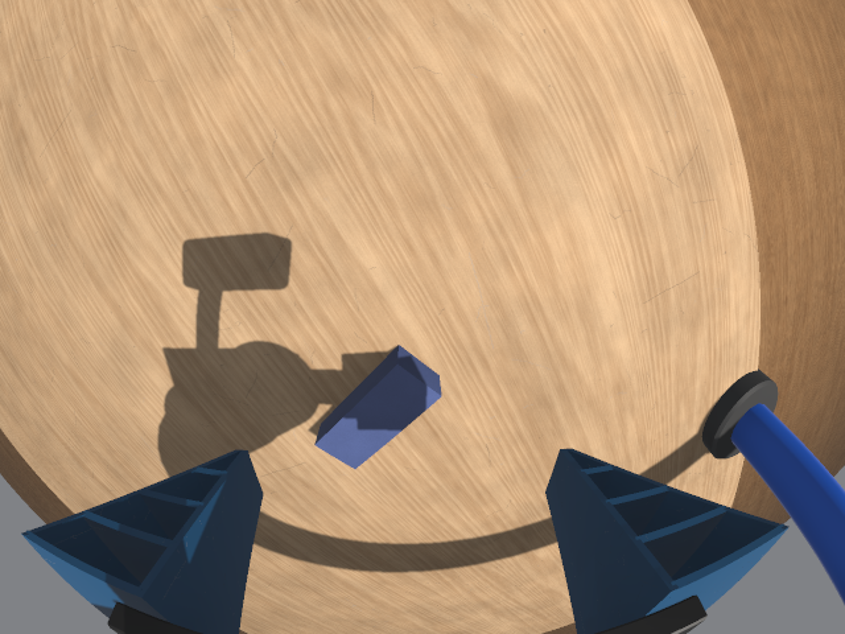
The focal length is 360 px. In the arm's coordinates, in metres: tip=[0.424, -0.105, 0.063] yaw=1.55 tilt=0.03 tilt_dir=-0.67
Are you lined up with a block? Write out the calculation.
Block: pixel (379, 408)
Where the gripper would land: (407, 306)
Gap right in the image: about -0.015 m
Gap up in the image: about -0.052 m
Image right, in the arm's axes = (cos(yaw), sin(yaw)) = (cos(1.55), sin(1.55)) = (0.021, 1.000)
Image up, in the arm's axes = (-sin(yaw), cos(yaw)) = (-1.000, 0.021)
Move = gap right * image right + gap up * image up = -0.015 * (0.021, 1.000) + (-0.052) * (-1.000, 0.021) = (0.052, -0.016) m
Goal = tip + move = (0.424, -0.105) + (0.052, -0.016) = (0.476, -0.121) m
Distance to move = sqrt(0.052^2 + (-0.016)^2) = 0.054 m
Lined up (within 0.02 m)? 0.054 >= 0.02, so no
